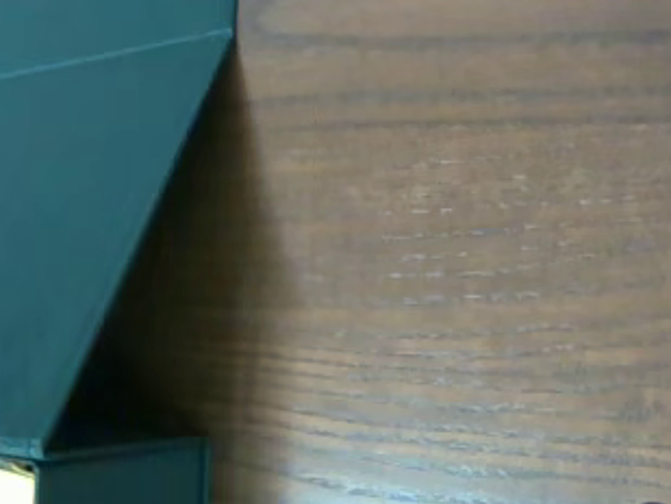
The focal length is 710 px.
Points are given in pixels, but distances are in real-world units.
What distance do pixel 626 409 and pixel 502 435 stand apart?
4.0 cm

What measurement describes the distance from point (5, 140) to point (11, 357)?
0.128 metres

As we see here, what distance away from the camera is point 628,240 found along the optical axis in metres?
0.216

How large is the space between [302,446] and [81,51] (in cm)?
21.2

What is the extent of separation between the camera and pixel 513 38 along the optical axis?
24.4 cm

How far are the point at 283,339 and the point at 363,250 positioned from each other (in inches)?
1.84

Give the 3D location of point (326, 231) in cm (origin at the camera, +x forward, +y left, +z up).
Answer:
(26.8, 0.3, 0.7)

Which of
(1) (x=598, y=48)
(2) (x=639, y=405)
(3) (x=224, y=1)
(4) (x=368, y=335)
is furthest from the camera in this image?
(3) (x=224, y=1)

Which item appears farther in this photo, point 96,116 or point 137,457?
point 96,116

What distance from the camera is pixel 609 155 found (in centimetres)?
22.3

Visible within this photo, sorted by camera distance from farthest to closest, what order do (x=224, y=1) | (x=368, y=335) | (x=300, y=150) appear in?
(x=224, y=1) → (x=300, y=150) → (x=368, y=335)

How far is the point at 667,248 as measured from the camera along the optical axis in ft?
0.690

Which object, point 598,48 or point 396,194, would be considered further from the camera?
point 396,194

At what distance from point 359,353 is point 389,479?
0.150 feet

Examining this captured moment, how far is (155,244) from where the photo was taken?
306mm

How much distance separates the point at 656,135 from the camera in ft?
0.712

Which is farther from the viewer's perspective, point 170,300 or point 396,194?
point 170,300

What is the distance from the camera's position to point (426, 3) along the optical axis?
0.859 feet

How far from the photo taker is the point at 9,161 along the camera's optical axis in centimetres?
31.3

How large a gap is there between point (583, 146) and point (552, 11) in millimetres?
48

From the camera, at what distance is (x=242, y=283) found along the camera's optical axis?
28.2 cm

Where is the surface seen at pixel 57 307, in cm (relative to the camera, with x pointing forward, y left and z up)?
(24.4, 9.4, -1.9)

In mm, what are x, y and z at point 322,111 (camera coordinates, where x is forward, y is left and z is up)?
(277, 4, 53)
